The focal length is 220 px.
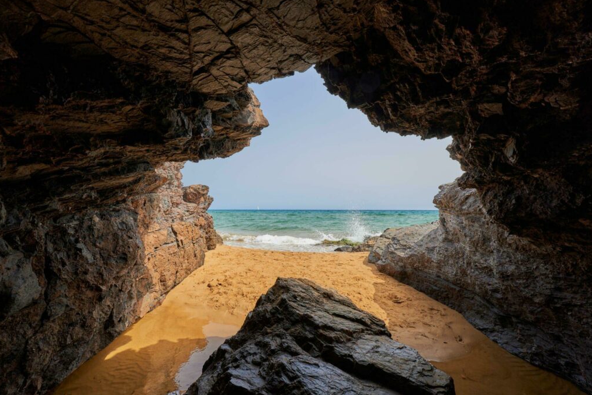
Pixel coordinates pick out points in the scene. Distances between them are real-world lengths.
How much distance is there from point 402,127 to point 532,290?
4488 millimetres

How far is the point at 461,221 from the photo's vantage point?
266 inches

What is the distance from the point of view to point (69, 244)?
4425 millimetres

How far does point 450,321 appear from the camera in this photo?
5.96 meters

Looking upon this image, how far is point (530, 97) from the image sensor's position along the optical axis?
3.04 metres

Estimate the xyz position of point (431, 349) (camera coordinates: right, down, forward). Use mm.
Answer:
(3096, 3483, 5098)

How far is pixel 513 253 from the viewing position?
17.0 feet

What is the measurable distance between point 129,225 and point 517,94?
808cm

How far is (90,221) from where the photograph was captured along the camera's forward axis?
4925 mm

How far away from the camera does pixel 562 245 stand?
4.03m

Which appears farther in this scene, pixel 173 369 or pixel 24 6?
pixel 173 369

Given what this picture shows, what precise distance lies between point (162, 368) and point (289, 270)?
5700 millimetres

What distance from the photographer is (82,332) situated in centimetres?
461

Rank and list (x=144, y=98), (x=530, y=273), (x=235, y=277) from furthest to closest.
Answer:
1. (x=235, y=277)
2. (x=530, y=273)
3. (x=144, y=98)

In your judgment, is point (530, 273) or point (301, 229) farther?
point (301, 229)

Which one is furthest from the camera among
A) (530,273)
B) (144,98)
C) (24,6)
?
(530,273)

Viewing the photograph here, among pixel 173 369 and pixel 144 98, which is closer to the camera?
pixel 144 98

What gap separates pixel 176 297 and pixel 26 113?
21.0 feet

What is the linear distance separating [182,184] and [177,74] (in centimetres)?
957

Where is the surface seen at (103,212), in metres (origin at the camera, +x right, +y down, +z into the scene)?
(-4.57, 0.36, 5.30)

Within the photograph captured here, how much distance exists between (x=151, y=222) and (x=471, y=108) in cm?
873

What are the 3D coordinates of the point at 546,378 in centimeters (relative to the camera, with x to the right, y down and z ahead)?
(480, 347, 427)

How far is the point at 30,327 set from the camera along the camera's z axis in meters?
3.69
